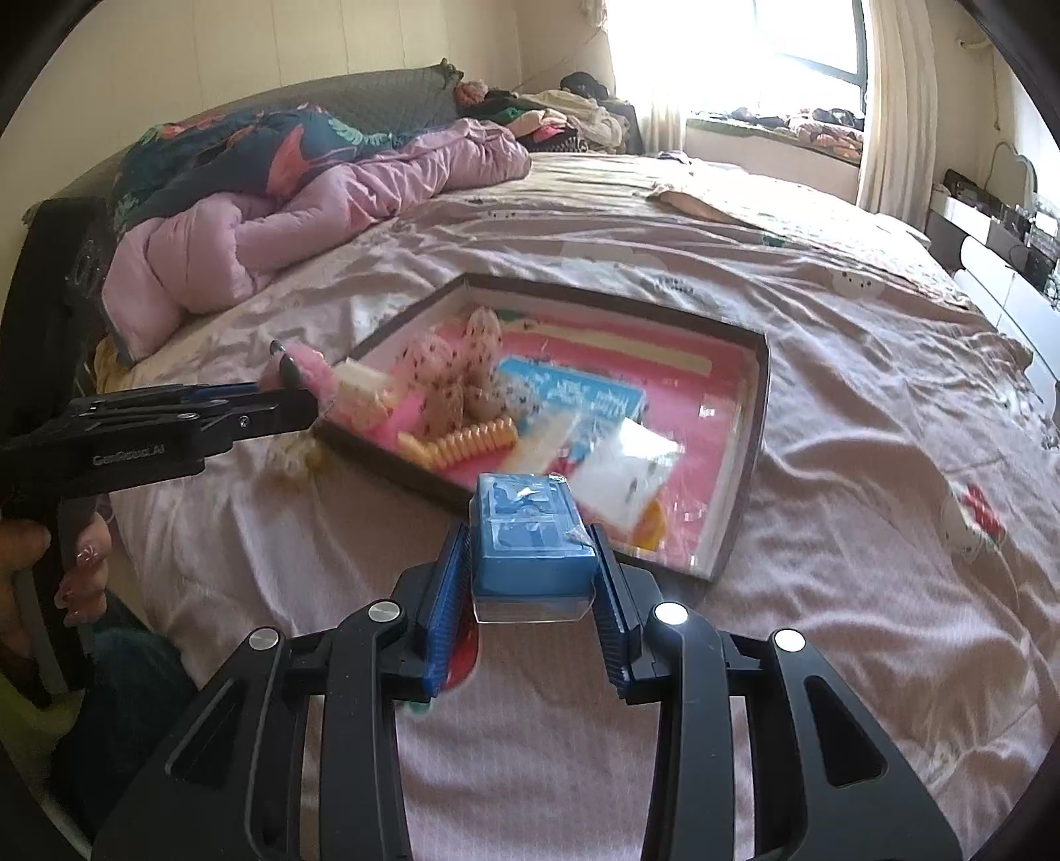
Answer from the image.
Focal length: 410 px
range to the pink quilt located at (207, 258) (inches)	19.8
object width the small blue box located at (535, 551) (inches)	1.2
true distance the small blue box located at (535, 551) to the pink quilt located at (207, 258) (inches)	30.5
